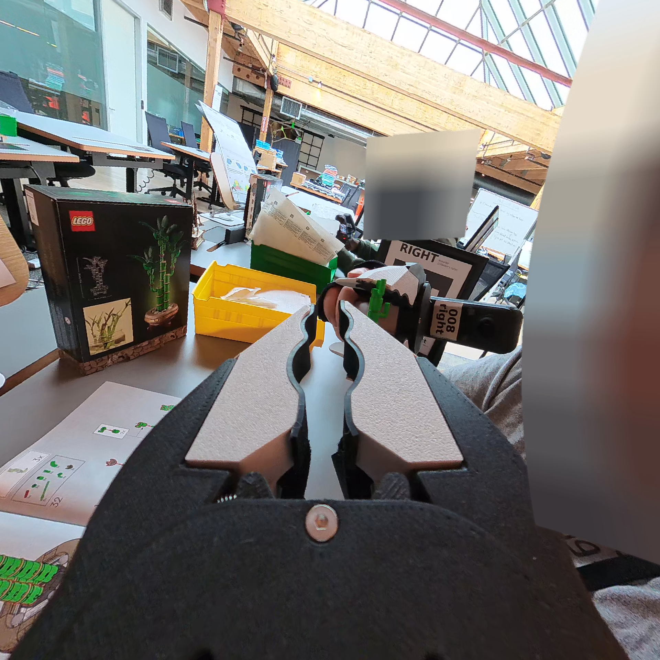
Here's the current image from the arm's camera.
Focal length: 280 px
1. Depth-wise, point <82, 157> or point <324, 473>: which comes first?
point <324, 473>
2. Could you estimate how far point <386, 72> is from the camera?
16.4 feet
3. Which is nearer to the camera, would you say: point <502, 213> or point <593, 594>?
point <593, 594>
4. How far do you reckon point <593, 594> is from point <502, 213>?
13.9 feet
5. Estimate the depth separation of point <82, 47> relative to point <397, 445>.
13.2 feet
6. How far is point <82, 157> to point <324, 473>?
8.7 feet
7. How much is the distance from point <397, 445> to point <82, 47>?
22.5 feet
